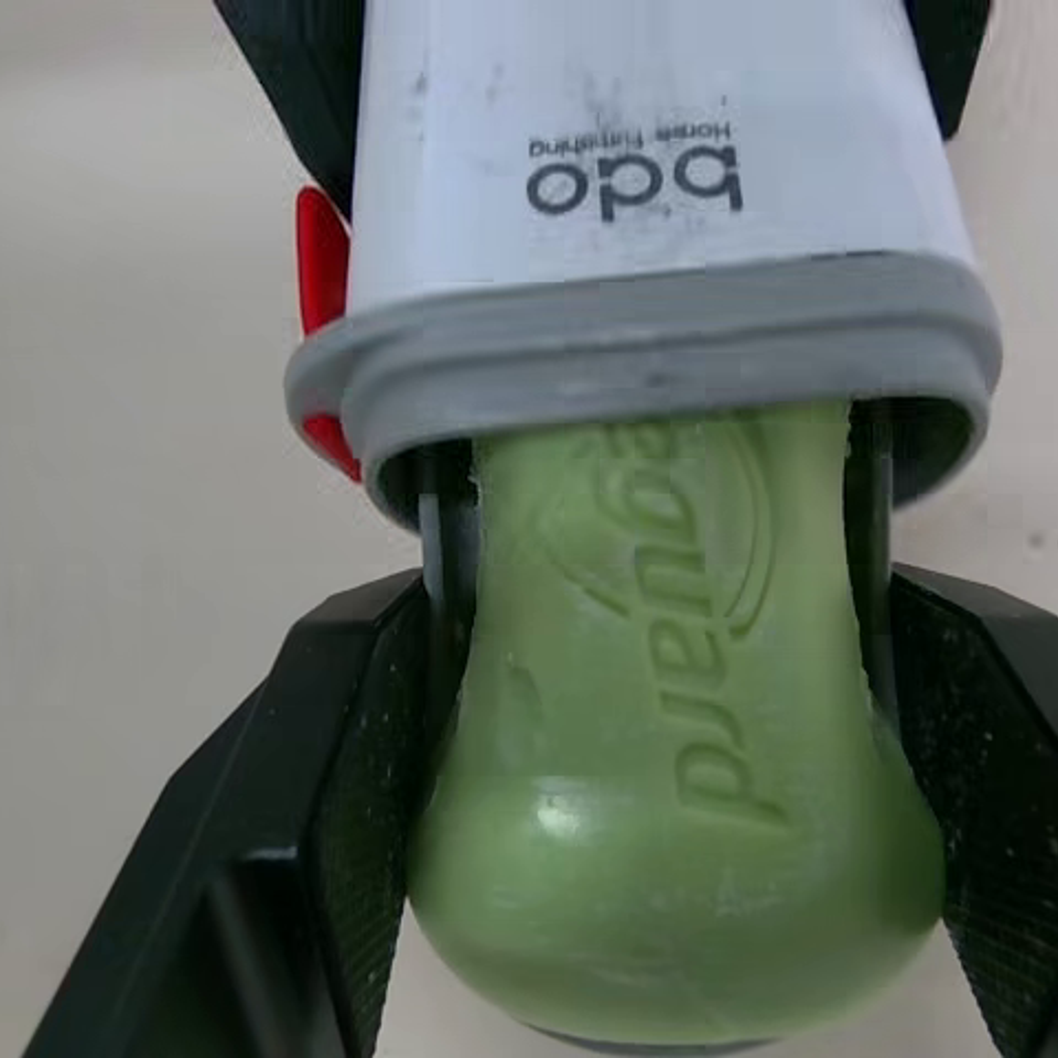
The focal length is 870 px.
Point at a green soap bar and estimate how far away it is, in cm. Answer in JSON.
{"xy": [679, 838], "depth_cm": 7.0}
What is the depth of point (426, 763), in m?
0.08
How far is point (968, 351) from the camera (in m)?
0.07
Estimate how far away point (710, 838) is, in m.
0.07
